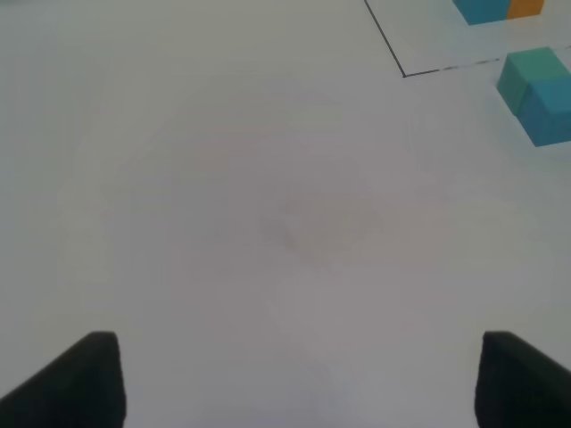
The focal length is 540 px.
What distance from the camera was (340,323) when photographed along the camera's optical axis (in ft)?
1.227

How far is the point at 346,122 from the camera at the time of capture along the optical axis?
1.624 feet

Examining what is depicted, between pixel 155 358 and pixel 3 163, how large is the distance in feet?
0.772

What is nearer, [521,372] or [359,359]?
[521,372]

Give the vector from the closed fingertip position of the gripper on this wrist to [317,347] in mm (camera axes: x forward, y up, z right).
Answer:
(240, -57, 14)

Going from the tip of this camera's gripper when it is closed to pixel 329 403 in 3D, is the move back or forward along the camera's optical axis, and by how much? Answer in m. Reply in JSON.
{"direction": "forward", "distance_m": 0.218}

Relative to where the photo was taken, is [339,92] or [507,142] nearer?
[507,142]

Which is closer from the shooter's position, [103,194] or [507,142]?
[103,194]

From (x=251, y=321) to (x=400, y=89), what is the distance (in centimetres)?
27.8

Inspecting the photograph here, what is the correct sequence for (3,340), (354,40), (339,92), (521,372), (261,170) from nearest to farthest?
(521,372) < (3,340) < (261,170) < (339,92) < (354,40)

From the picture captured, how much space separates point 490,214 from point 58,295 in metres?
0.331

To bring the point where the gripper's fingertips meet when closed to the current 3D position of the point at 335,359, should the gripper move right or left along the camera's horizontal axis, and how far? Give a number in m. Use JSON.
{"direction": "right", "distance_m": 0.027}

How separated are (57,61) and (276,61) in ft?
0.721

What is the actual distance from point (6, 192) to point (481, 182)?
1.282 ft

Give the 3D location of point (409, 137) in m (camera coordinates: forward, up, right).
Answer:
(0.482, 0.071, 0.106)

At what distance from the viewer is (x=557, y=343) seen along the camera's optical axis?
363 mm

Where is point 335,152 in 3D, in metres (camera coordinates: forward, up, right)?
(0.472, 0.056, 0.040)

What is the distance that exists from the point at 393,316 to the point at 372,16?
36.1 cm

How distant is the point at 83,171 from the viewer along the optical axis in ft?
1.514

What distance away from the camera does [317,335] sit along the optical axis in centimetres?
36.9

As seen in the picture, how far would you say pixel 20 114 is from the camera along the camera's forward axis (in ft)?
1.654

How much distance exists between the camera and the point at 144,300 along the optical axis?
38.7 cm

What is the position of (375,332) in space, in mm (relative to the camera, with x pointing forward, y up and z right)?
(370, -78, 58)

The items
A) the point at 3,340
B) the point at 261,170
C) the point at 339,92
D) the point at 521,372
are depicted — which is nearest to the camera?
the point at 521,372

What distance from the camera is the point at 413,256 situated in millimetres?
407

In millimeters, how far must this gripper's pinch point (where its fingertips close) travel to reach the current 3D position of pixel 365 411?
237

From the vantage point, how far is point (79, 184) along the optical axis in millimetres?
453
